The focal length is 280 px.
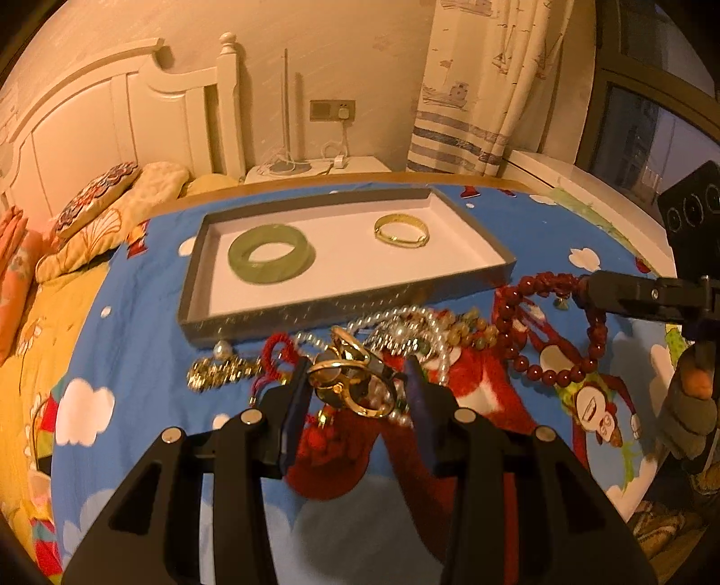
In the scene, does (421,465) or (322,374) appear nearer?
(322,374)

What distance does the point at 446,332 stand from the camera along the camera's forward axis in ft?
0.66

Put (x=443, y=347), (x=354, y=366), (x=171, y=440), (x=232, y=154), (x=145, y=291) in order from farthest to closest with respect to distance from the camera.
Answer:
1. (x=232, y=154)
2. (x=145, y=291)
3. (x=443, y=347)
4. (x=354, y=366)
5. (x=171, y=440)

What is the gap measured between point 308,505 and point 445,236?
299mm

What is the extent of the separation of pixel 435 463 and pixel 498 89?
0.84 m

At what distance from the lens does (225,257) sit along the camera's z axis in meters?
0.26

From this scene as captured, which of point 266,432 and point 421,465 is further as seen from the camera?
point 421,465

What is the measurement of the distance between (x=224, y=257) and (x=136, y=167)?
0.84m

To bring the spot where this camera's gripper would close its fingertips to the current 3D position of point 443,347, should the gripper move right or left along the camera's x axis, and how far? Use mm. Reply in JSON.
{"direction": "right", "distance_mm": 57}

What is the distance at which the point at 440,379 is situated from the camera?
0.17 metres

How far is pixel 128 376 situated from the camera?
0.15m

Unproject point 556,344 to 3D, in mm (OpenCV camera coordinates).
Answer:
(179, 43, 203)

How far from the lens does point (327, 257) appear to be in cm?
26.9

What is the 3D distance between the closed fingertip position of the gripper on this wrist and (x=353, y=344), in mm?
17

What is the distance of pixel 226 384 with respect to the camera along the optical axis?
0.543ft

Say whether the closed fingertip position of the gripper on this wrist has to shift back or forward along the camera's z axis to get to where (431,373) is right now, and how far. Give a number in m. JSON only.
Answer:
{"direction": "forward", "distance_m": 0.049}

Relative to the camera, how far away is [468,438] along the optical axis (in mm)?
68

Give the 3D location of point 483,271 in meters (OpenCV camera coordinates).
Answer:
(0.107, -0.022, 0.223)

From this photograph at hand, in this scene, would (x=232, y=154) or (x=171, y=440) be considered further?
(x=232, y=154)

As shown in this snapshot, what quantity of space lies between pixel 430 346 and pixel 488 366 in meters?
0.05

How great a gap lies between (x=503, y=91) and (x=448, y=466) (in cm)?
77.5

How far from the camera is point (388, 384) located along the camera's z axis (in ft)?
0.38

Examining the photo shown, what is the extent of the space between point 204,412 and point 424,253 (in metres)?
0.25

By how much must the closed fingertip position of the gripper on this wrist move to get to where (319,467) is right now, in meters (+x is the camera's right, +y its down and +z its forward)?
(-0.022, 0.061, 0.003)

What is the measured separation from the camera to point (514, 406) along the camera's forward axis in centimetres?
16.1

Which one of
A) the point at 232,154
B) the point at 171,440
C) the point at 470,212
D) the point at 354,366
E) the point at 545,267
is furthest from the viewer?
the point at 232,154

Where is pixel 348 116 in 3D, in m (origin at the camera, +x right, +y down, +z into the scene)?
(-0.041, -0.706, 0.926)
